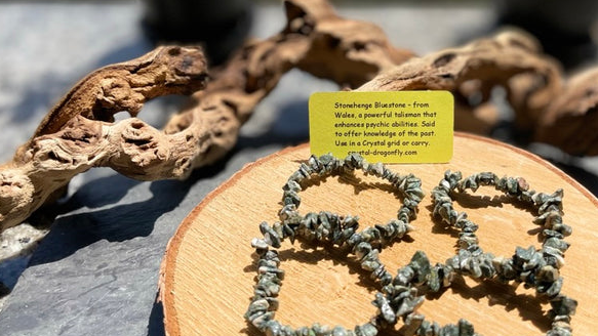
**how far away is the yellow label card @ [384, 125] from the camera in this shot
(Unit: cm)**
40.2 cm

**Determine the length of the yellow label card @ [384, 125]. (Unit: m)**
0.067 m

